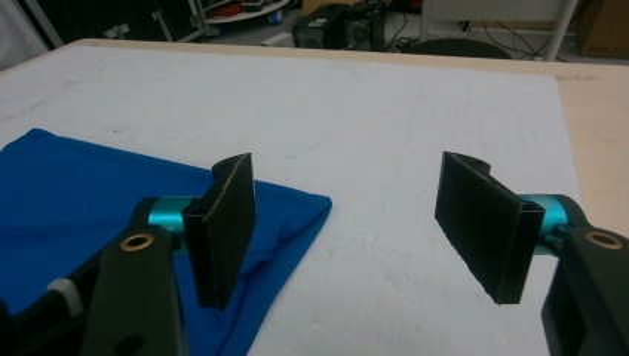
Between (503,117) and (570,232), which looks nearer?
(570,232)

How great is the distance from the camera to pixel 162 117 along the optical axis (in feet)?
1.187

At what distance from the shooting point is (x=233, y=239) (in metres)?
0.087

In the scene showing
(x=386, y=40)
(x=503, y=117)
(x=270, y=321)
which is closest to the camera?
(x=270, y=321)

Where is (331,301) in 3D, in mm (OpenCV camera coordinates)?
(10, 70, 180)

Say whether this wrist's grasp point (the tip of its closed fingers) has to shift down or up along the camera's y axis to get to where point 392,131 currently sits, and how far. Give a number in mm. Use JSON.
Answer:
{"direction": "up", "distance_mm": 48}

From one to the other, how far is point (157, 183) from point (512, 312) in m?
0.261

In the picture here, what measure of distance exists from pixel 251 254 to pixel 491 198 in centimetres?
15.4

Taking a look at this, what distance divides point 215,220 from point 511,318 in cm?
16.2

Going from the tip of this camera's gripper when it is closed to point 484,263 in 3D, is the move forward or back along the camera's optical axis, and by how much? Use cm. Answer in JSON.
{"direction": "back", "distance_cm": 2.9}

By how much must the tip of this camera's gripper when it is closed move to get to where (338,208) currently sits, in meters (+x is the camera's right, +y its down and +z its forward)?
(0.009, 0.015, 0.118)

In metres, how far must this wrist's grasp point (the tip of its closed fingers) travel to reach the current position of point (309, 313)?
0.094

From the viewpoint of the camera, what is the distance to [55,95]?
44.8 cm

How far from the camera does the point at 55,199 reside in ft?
0.887

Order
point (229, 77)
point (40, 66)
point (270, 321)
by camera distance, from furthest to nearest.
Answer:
point (40, 66) > point (229, 77) > point (270, 321)

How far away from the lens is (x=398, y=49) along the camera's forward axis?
1.946 m

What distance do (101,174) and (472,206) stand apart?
12.02 inches

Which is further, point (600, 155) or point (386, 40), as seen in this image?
point (386, 40)

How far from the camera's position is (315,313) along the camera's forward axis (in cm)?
17.6

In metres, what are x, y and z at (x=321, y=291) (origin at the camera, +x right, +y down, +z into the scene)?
(0.004, 0.066, 0.185)

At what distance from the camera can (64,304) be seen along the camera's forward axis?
6.4 cm

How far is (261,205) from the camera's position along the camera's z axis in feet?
0.751

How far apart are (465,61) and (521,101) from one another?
0.101m

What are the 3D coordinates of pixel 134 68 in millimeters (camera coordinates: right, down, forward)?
(-273, -165, 487)

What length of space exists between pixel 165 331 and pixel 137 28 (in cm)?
220.8

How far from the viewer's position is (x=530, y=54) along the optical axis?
5.868 feet
